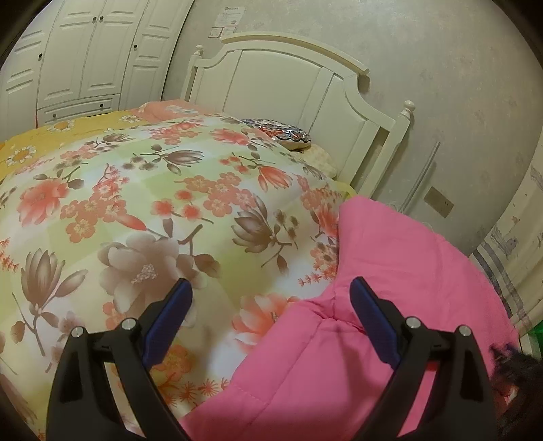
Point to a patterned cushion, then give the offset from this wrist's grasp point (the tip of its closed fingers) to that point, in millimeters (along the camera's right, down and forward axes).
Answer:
(282, 134), offset (44, -395, 662)

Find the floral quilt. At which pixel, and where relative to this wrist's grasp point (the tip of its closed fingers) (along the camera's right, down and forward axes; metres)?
(146, 210), offset (-0.108, -0.046, 0.029)

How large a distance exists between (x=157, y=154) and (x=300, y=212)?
20.8 cm

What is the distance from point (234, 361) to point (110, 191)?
187 millimetres

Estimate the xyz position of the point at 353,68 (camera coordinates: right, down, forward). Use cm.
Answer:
(40.5, -76.2, 76.2)

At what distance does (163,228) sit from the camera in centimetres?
15.8

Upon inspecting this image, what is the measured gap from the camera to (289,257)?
24.1cm

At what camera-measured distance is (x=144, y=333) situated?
0.06 m

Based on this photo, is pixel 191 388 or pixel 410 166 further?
pixel 410 166

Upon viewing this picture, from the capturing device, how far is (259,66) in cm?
99.8

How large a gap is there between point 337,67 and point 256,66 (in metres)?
0.49

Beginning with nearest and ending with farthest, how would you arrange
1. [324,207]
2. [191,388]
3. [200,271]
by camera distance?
[191,388], [200,271], [324,207]

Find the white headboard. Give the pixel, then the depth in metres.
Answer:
(292, 88), 0.976 metres

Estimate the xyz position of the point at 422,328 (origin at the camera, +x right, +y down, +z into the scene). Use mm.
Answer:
(62, 43, 61)

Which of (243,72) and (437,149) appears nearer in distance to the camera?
(437,149)

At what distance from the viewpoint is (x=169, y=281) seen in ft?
0.45

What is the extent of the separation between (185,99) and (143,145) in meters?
1.50

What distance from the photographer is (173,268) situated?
5.70 inches

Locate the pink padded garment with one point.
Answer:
(390, 271)

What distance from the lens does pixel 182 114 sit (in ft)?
3.22

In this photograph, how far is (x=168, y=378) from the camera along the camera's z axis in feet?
0.33
